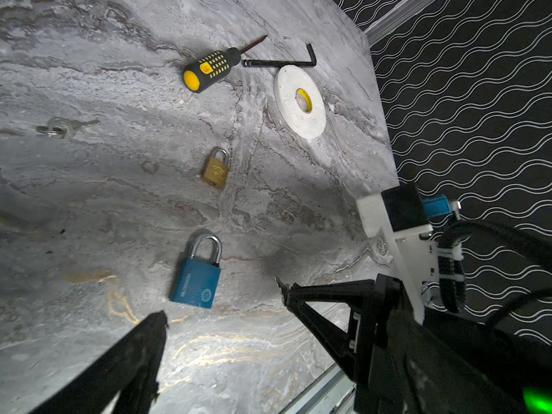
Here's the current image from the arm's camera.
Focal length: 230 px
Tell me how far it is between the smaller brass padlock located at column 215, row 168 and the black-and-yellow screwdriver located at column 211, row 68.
The distance is about 100 mm.

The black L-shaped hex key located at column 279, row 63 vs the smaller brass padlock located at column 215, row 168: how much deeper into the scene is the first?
Estimated 115 mm.

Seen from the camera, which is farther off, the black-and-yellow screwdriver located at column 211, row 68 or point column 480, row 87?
I'd go with point column 480, row 87.

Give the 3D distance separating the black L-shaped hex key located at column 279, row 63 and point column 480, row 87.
That's roughly 527 mm.

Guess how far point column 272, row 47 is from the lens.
361 mm from the camera.

